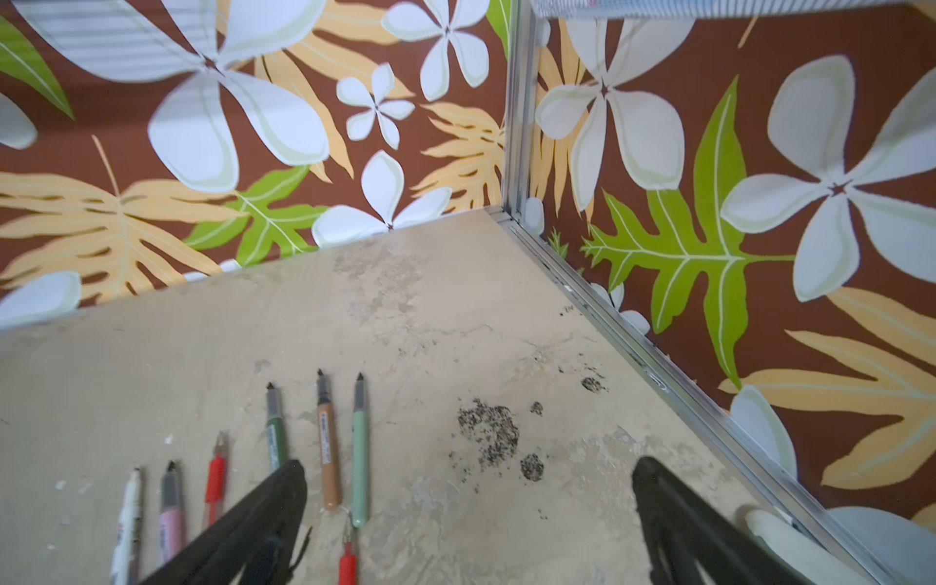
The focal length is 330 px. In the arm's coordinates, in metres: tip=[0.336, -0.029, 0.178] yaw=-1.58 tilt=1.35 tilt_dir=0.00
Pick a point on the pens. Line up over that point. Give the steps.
Pens: at (360, 450)
Spot straight below the gripper: below the picture
Gap right in the picture: about -0.092 m
Gap up in the picture: about 0.085 m
Picture right, in the arm's axes = (cos(yaw), sin(yaw)) = (cos(-1.58), sin(-1.58)) = (-0.009, -1.000)
Picture up, in the arm's axes = (-sin(yaw), cos(yaw)) = (1.000, -0.009)
Move = gap right * picture right + gap up * picture up = -0.092 * (-0.009, -1.000) + 0.085 * (1.000, -0.009) = (0.086, 0.091) m
Goal = tip + move = (0.336, -0.029) + (0.086, 0.091) = (0.422, 0.062) m
Length of the move = sqrt(0.086^2 + 0.091^2) = 0.125 m
Already lined up (within 0.02 m)? 0.125 >= 0.02, so no
